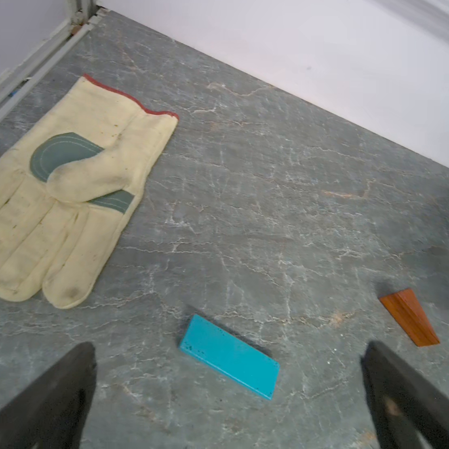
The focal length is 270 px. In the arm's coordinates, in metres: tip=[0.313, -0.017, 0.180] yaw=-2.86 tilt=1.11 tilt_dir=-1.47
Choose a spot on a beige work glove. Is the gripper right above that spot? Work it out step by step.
Beige work glove: at (55, 199)
Going straight down, the gripper lands at: (156, 385)
Gap right in the image ≈ -0.116 m
Gap up in the image ≈ 0.139 m
Image right, in the arm's axes = (cos(yaw), sin(yaw)) = (cos(-2.86), sin(-2.86)) = (-0.961, -0.278)
Image up, in the arm's axes = (-sin(yaw), cos(yaw)) = (0.278, -0.961)
Move = gap right × image right + gap up × image up = -0.116 × (-0.961, -0.278) + 0.139 × (0.278, -0.961) = (0.150, -0.101) m
Target = tip + move = (0.313, -0.017) + (0.150, -0.101) = (0.463, -0.118) m
Length of the move = √(0.150² + (-0.101)²) = 0.181 m
Lined up (within 0.02 m)? 0.181 ≥ 0.02, so no
